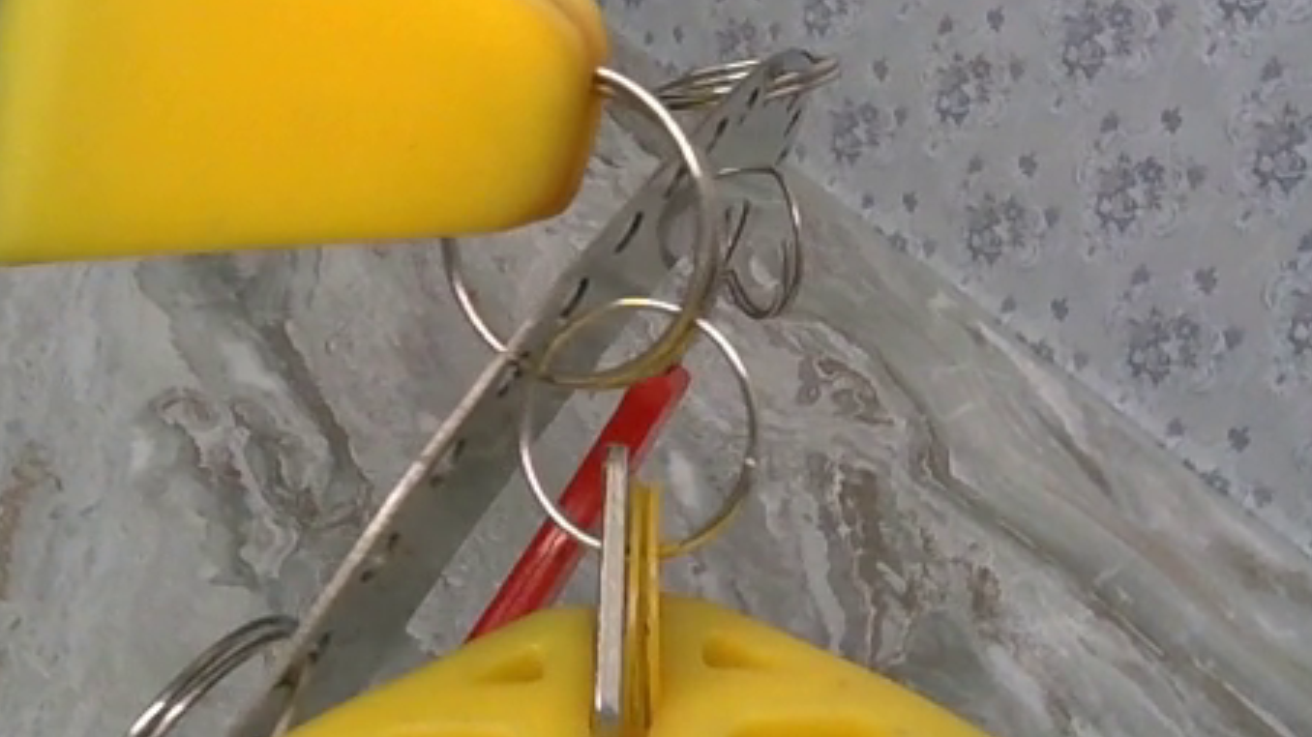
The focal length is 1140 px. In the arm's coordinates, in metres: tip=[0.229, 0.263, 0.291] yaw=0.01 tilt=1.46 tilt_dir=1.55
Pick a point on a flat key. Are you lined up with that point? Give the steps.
Flat key: pixel (613, 625)
Going straight down, the gripper lands at: (617, 668)
Error right in the image ≈ -0.004 m
Error up in the image ≈ -0.008 m, after correcting for the viewing angle (in raw pixels, the point is above the landing spot)
Image right, in the arm's axes = (cos(yaw), sin(yaw)) = (cos(0.01), sin(0.01)) = (1.000, 0.010)
Image up, in the arm's axes = (-sin(yaw), cos(yaw)) = (-0.010, 1.000)
Move = error right × image right + error up × image up = -0.004 × (1.000, 0.010) + (-0.008) × (-0.010, 1.000) = (-0.004, -0.008) m
Goal = tip + move = (0.229, 0.263) + (-0.004, -0.008) = (0.225, 0.255) m
Length of the move = √((-0.004)² + (-0.008)²) = 0.009 m
Lined up (within 0.02 m)? 0.009 < 0.02, so yes
